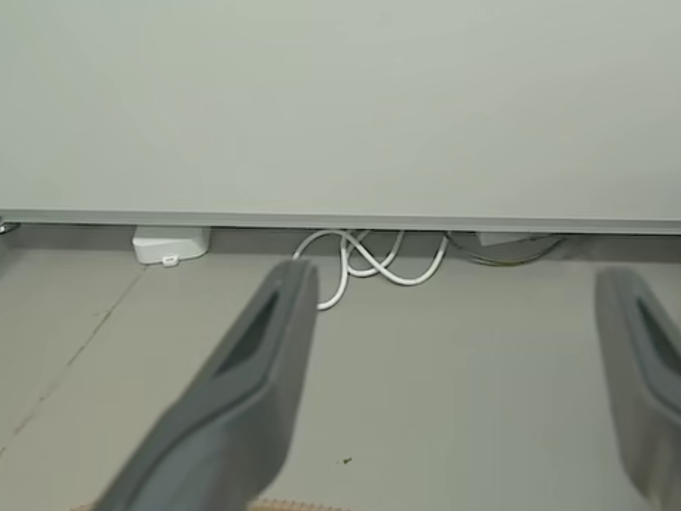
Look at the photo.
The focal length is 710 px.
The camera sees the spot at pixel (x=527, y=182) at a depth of 79cm.
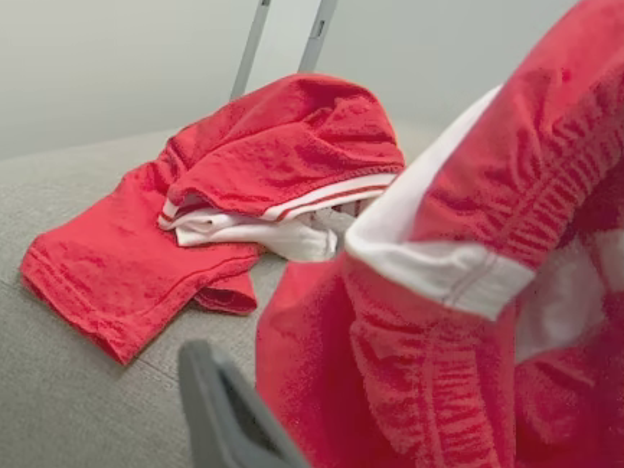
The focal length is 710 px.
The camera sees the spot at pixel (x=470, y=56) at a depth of 142cm.
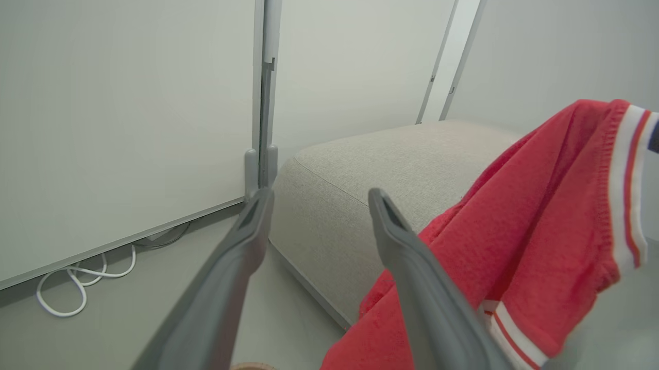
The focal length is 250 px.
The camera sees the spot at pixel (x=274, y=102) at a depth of 74cm.
